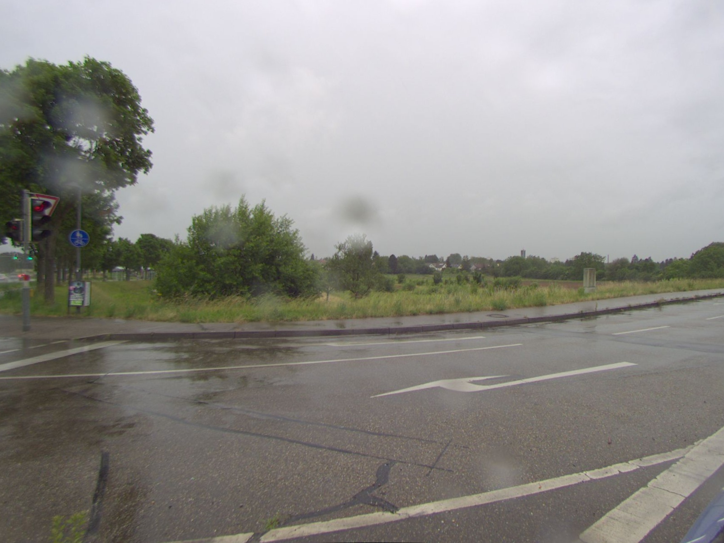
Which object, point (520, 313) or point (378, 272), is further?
point (378, 272)

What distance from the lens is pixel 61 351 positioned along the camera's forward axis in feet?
30.4

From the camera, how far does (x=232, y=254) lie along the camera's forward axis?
20.8 meters

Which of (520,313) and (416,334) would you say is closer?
(416,334)

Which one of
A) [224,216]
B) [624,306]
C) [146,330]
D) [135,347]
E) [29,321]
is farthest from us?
[224,216]

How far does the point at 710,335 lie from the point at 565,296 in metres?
9.84

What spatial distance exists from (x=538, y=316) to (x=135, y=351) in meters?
11.5

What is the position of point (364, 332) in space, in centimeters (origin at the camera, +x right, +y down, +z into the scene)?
(8, 155, 1184)

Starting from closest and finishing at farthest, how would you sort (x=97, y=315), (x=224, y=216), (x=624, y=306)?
1. (x=97, y=315)
2. (x=624, y=306)
3. (x=224, y=216)

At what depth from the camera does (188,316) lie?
1386 cm

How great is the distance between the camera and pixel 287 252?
74.0ft

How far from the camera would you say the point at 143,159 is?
1959 centimetres

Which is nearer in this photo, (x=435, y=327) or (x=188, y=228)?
(x=435, y=327)

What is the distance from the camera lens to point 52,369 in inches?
744

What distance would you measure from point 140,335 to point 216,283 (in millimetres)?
11005

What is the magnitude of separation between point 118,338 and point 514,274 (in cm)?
6709

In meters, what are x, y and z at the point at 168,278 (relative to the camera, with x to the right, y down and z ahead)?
(-8.88, 0.33, 20.92)

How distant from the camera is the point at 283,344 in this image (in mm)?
9912

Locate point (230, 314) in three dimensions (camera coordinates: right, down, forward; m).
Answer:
(-4.07, 1.28, 14.02)

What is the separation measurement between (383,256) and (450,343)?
40.2 m

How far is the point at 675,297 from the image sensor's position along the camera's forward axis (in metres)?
21.4

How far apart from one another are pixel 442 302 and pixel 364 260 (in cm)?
3517

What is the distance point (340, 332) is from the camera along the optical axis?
11817 millimetres
